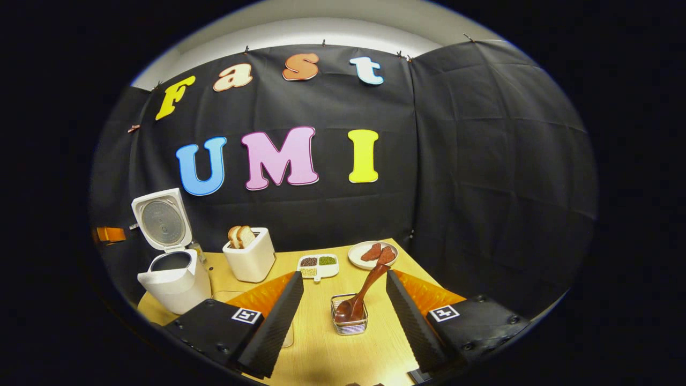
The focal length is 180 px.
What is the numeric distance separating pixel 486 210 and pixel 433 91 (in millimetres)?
850

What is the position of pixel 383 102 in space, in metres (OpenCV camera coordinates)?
(0.234, -0.644, 0.870)

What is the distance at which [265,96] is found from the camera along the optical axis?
2.156ft

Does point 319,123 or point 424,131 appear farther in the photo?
point 424,131

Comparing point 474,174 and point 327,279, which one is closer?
point 327,279

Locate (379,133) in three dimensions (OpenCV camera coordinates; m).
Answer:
(0.195, -0.403, 0.891)

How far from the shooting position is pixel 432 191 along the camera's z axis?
3.009 feet

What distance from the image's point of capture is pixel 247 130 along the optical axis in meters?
0.673

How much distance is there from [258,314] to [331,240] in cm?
86.5

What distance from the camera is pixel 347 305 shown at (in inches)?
12.29

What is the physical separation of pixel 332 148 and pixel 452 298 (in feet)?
2.744

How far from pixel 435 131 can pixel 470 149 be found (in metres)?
0.263

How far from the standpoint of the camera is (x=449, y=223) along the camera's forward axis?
81.1 centimetres

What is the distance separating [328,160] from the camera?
0.830m

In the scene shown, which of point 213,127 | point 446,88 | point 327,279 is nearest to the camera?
point 327,279

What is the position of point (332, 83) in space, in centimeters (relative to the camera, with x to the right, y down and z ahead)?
(-6.9, -71.5, 75.5)

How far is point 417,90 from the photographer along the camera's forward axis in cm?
88.5

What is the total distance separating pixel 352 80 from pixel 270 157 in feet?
2.274

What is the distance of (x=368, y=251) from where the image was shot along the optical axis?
68.5cm

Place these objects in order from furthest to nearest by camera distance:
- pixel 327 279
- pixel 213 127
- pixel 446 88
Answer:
pixel 446 88 → pixel 213 127 → pixel 327 279

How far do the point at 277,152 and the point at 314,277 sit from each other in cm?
63.0

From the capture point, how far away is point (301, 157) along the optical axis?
787 millimetres

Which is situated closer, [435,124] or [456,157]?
[456,157]
